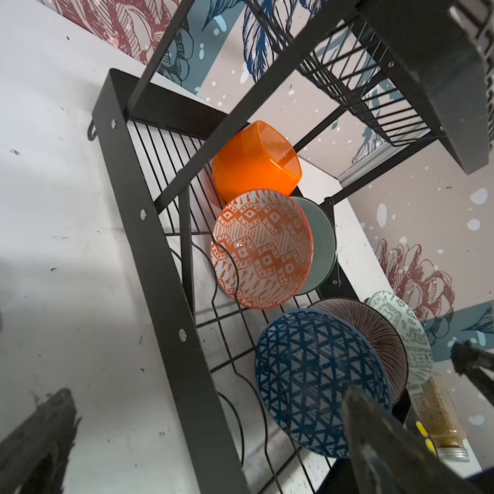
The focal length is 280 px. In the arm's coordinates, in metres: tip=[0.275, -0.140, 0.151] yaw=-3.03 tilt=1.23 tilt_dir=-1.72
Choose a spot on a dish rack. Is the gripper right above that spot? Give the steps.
Dish rack: pixel (416, 45)
Spot straight below the gripper: (78, 440)
Gap right in the picture ≈ 0.023 m
Gap up in the picture ≈ 0.097 m
Picture right, in the arm's axes = (cos(yaw), sin(yaw)) = (cos(-3.03), sin(-3.03)) = (-0.994, -0.111)
Picture up, in the arm's axes = (-sin(yaw), cos(yaw)) = (0.111, -0.994)
Move = gap right · picture right + gap up · picture up = 0.023 · (-0.994, -0.111) + 0.097 · (0.111, -0.994) = (-0.012, -0.099) m
New position = tip + move = (0.275, -0.140) + (-0.012, -0.099) = (0.263, -0.239) m
Length of the move = √((-0.012)² + (-0.099)²) = 0.100 m
Lined up (within 0.02 m)? 0.100 ≥ 0.02, so no
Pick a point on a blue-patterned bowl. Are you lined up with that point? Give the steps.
Blue-patterned bowl: pixel (314, 352)
Spot straight below the gripper: (78, 440)
Gap right in the picture ≈ 0.169 m
Gap up in the picture ≈ 0.065 m
Picture right, in the arm's axes = (cos(yaw), sin(yaw)) = (cos(-3.03), sin(-3.03)) = (-0.994, -0.111)
Picture up, in the arm's axes = (-sin(yaw), cos(yaw)) = (0.111, -0.994)
Move = gap right · picture right + gap up · picture up = 0.169 · (-0.994, -0.111) + 0.065 · (0.111, -0.994) = (-0.161, -0.083) m
New position = tip + move = (0.275, -0.140) + (-0.161, -0.083) = (0.114, -0.223) m
Length of the move = √((-0.161)² + (-0.083)²) = 0.181 m
Lined up (within 0.02 m)? 0.181 ≥ 0.02, so no
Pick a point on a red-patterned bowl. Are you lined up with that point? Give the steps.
Red-patterned bowl: pixel (262, 230)
Spot straight below the gripper: (78, 440)
Gap right in the picture ≈ 0.142 m
Gap up in the picture ≈ 0.197 m
Picture right, in the arm's axes = (cos(yaw), sin(yaw)) = (cos(-3.03), sin(-3.03)) = (-0.994, -0.111)
Picture up, in the arm's axes = (-sin(yaw), cos(yaw)) = (0.111, -0.994)
Move = gap right · picture right + gap up · picture up = 0.142 · (-0.994, -0.111) + 0.197 · (0.111, -0.994) = (-0.119, -0.212) m
New position = tip + move = (0.275, -0.140) + (-0.119, -0.212) = (0.156, -0.352) m
Length of the move = √((-0.119)² + (-0.212)²) = 0.243 m
Lined up (within 0.02 m)? 0.243 ≥ 0.02, so no
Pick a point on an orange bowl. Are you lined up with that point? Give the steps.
Orange bowl: pixel (257, 161)
Spot straight below the gripper: (78, 440)
Gap right in the picture ≈ 0.110 m
Gap up in the picture ≈ 0.260 m
Picture right, in the arm's axes = (cos(yaw), sin(yaw)) = (cos(-3.03), sin(-3.03)) = (-0.994, -0.111)
Picture up, in the arm's axes = (-sin(yaw), cos(yaw)) = (0.111, -0.994)
Move = gap right · picture right + gap up · picture up = 0.110 · (-0.994, -0.111) + 0.260 · (0.111, -0.994) = (-0.080, -0.271) m
New position = tip + move = (0.275, -0.140) + (-0.080, -0.271) = (0.195, -0.411) m
Length of the move = √((-0.080)² + (-0.271)²) = 0.283 m
Lined up (within 0.02 m)? 0.283 ≥ 0.02, so no
